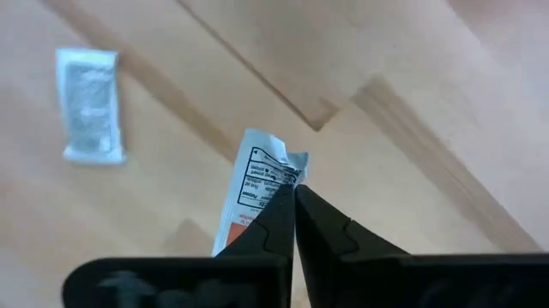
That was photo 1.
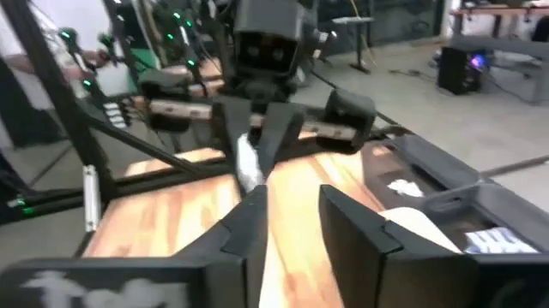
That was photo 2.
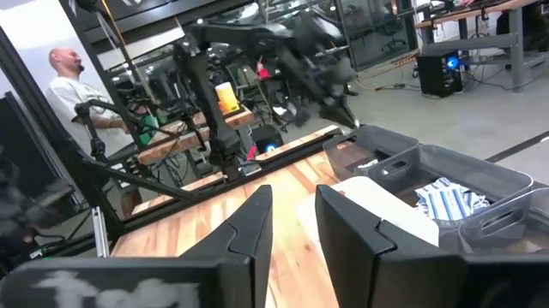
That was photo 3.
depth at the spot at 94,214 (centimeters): 74.2
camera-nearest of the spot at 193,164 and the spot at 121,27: spot at 193,164
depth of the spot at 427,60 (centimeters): 321.4
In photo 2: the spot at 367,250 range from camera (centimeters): 6.7
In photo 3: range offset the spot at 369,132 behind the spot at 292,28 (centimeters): 18.4
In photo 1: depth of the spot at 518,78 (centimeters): 14.1
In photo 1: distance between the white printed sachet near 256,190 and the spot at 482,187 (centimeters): 13.3
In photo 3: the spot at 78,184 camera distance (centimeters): 72.0
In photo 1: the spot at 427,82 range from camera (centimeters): 14.1
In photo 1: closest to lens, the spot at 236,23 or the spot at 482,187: spot at 236,23
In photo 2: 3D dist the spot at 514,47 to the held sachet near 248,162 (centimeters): 349.7
